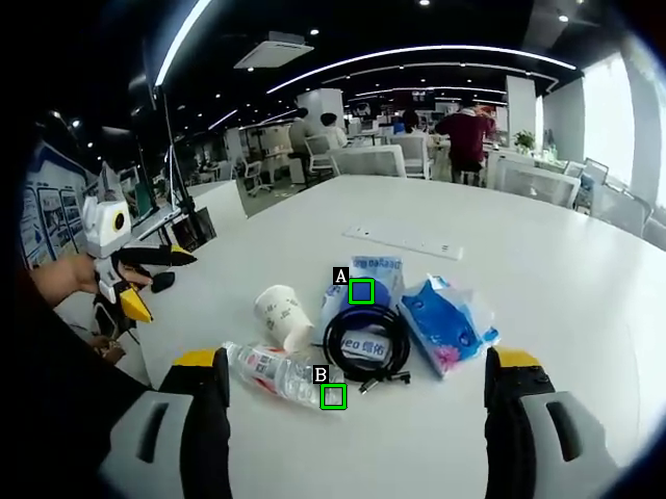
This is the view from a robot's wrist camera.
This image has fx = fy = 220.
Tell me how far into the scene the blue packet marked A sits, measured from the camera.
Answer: 39.1 cm
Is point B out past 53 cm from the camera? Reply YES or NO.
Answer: NO
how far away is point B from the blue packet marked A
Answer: 20.3 cm
